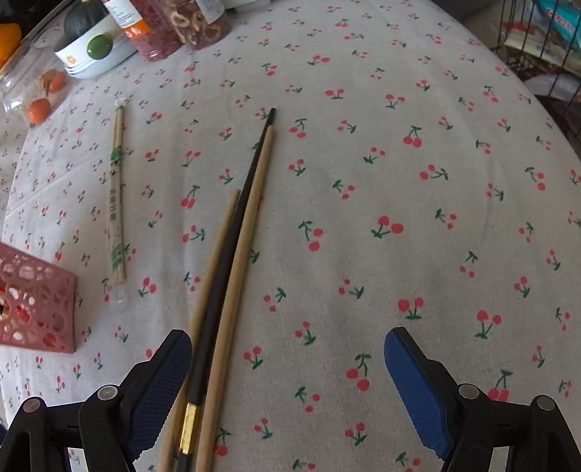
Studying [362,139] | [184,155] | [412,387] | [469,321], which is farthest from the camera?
[184,155]

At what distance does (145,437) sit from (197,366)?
0.082 m

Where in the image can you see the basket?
[22,300]

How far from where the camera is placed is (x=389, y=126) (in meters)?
0.174

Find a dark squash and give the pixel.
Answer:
(81, 19)

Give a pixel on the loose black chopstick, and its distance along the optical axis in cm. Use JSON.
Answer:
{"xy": [229, 268], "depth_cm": 16.1}

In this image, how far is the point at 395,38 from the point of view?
204mm

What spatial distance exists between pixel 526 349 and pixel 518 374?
0.014 m

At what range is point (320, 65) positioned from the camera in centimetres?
20.7

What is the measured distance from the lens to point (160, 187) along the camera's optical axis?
7.80 inches

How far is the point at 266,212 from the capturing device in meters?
0.171

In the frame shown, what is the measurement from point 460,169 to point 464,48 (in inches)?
5.51

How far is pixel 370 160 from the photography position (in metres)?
0.168

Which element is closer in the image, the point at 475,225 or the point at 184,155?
the point at 475,225

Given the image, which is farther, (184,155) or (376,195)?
(184,155)

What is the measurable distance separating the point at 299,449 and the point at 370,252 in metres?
0.110

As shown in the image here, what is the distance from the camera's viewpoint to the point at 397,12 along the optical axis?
218 mm

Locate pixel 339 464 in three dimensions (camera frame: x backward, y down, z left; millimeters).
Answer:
(-112, 113, -24)

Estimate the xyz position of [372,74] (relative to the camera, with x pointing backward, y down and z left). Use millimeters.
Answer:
(-193, -123, -61)

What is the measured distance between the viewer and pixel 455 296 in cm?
13.0
